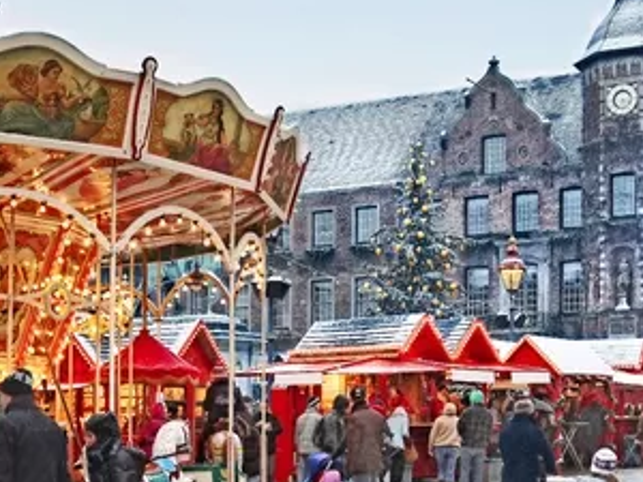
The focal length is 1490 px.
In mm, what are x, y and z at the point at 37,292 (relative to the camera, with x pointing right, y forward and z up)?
(-2910, 15188, -525)

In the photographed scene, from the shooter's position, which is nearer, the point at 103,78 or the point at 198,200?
the point at 103,78

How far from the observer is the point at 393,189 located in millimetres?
55279

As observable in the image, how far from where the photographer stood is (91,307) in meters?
17.5

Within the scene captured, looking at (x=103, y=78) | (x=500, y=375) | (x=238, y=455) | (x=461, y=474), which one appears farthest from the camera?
(x=500, y=375)

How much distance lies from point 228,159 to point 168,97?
1.32m

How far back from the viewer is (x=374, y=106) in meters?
59.4

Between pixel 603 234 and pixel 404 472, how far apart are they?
2724 cm

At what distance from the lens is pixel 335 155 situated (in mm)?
58188

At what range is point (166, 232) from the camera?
1939cm

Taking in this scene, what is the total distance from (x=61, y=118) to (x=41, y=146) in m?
0.30

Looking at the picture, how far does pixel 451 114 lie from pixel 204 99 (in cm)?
4430

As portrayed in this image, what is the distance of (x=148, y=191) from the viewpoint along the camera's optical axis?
1663cm

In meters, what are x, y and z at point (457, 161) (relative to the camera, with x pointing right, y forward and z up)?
(4.97, 55.25, 2.89)

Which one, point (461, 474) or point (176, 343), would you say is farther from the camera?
point (176, 343)

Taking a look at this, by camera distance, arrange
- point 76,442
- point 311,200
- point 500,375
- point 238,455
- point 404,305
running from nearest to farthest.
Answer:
point 238,455 < point 76,442 < point 500,375 < point 404,305 < point 311,200

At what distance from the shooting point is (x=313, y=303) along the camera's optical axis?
57255 mm

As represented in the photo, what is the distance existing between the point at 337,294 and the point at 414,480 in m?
30.3

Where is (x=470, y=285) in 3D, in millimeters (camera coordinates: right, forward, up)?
(5368, 54278, -1636)

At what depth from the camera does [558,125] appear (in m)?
54.1

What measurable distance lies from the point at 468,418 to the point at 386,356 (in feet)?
11.1

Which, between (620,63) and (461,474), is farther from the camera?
(620,63)

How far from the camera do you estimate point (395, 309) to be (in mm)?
47934
